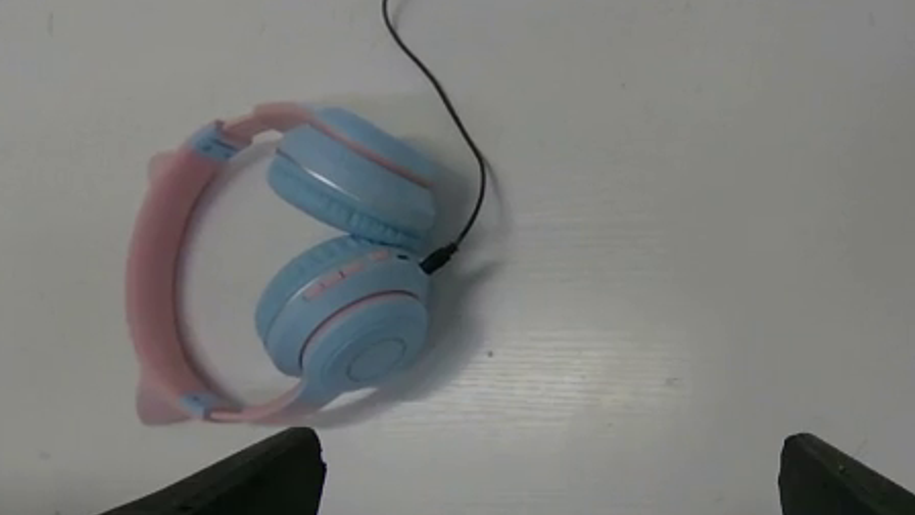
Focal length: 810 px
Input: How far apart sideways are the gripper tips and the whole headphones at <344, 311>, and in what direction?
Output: left by 10.6 cm
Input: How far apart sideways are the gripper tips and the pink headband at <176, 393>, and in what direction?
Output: left by 23.5 cm
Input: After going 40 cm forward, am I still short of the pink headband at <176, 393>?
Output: nope
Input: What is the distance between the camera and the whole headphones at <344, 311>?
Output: roughly 38.1 cm
